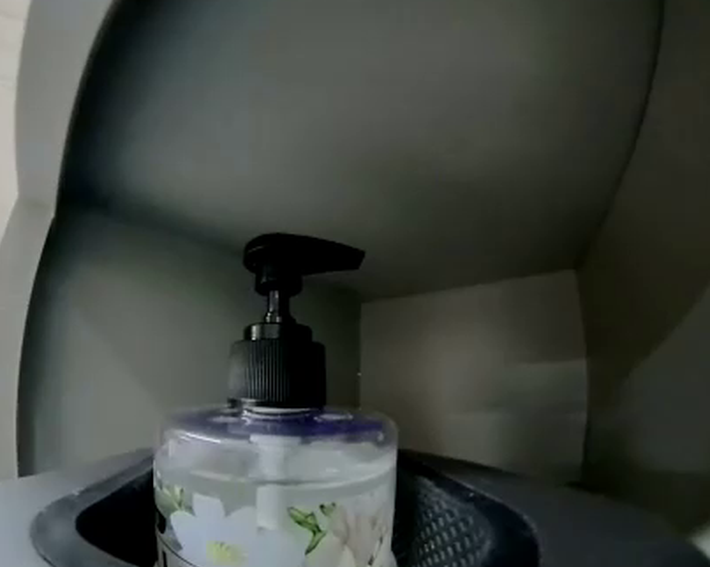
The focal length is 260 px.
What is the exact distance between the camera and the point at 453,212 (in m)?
0.18

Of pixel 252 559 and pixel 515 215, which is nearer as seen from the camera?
pixel 252 559

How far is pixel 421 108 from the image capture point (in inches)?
4.01

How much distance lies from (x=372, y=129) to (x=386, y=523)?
0.15m

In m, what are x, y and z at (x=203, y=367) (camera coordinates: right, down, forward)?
(-0.115, 0.065, 0.176)

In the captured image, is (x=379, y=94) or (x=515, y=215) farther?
(x=515, y=215)

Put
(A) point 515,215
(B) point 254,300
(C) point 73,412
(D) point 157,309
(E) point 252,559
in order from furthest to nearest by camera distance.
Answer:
(B) point 254,300 > (A) point 515,215 > (D) point 157,309 > (C) point 73,412 > (E) point 252,559

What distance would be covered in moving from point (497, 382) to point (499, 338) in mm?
50

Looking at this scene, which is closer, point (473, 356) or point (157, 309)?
point (157, 309)

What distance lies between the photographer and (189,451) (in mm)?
56

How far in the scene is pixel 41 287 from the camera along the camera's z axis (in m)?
0.09

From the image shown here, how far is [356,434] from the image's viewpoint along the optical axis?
2.95 inches

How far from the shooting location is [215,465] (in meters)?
0.05

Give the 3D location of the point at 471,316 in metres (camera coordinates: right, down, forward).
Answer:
(0.144, 0.038, 0.332)

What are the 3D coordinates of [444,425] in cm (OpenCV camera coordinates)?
(11.9, 17.0, 31.1)

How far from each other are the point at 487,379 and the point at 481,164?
0.832 ft

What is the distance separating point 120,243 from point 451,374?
0.36 m

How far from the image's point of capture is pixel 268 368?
2.98 inches

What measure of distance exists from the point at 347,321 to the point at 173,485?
0.32 m

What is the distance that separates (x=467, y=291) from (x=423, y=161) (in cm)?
24.3

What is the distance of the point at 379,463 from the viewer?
0.07 m

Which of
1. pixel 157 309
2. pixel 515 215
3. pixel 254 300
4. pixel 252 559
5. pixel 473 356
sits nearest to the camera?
pixel 252 559

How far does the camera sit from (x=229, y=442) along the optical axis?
0.06 m
